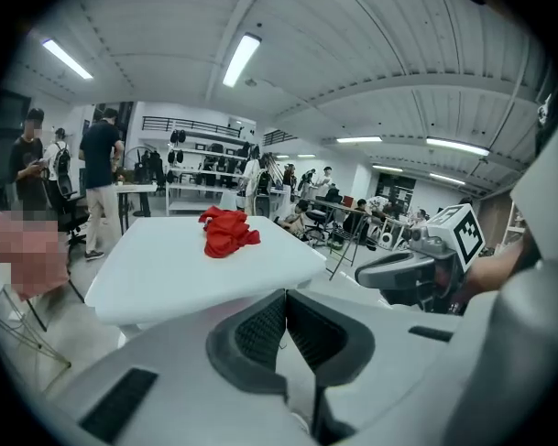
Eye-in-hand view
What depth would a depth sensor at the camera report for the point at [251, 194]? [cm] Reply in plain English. The distance from the camera to the point at [251, 194] is 222 cm.
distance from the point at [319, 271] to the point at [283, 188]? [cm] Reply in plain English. distance from the point at [319, 271] to the point at [283, 188] is roughly 395 cm
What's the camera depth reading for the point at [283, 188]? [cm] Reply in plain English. The point at [283, 188] appears at a camera distance of 426 cm.
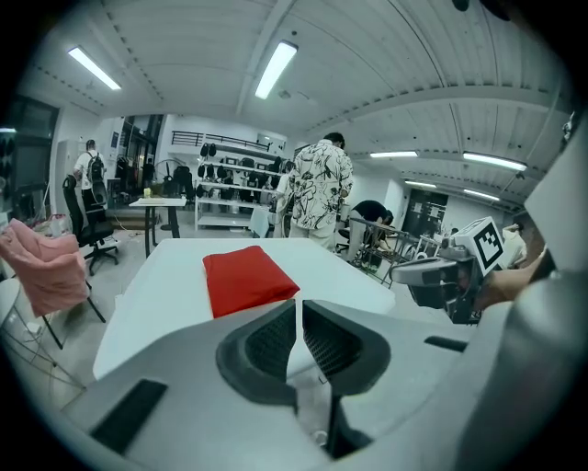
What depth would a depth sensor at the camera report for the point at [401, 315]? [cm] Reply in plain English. The distance from the camera to the point at [401, 315] is 128 cm.
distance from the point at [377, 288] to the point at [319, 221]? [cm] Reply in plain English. distance from the point at [377, 288] to the point at [319, 221] is roughly 71 cm
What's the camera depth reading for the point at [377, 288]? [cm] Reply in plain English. The point at [377, 288] appears at a camera distance of 45 cm.
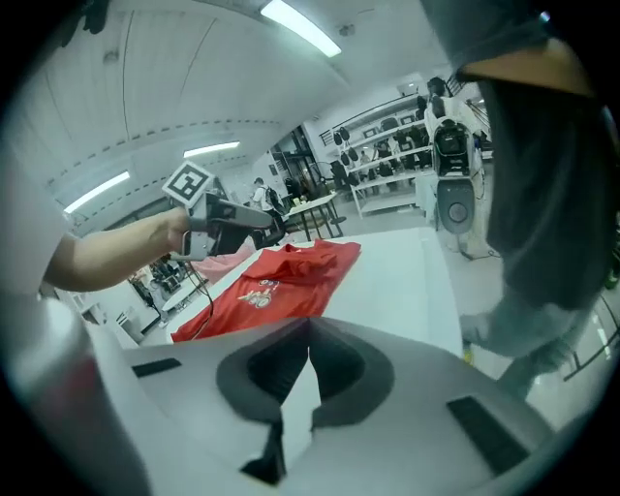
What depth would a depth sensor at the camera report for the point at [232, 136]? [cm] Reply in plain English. The distance from the camera to the point at [232, 136] is 259 cm.
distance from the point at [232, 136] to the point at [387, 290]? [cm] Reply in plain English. distance from the point at [232, 136] to the point at [387, 290] is roughly 390 cm
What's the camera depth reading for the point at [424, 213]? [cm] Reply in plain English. The point at [424, 213] appears at a camera distance of 199 cm.
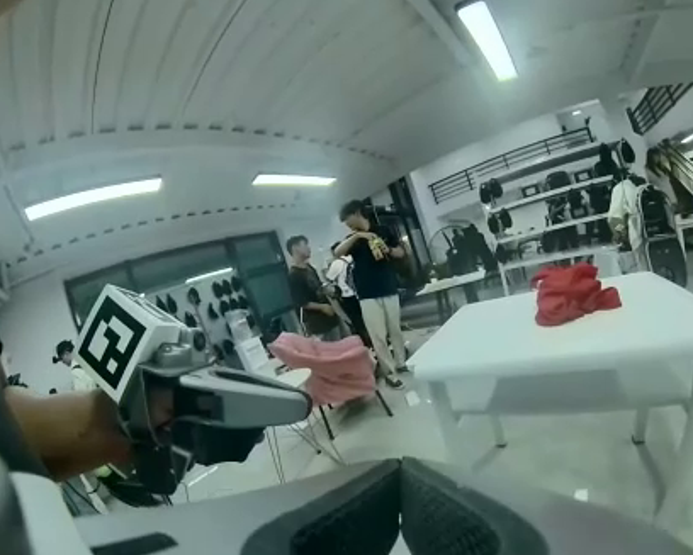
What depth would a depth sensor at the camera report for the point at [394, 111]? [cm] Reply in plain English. The distance from the camera to the point at [394, 111] is 290 cm.
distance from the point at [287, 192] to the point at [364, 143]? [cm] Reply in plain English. distance from the point at [287, 192] to the point at [364, 143] is roughly 160 cm
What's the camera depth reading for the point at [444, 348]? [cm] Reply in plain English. The point at [444, 348] appears at a camera distance of 67 cm.
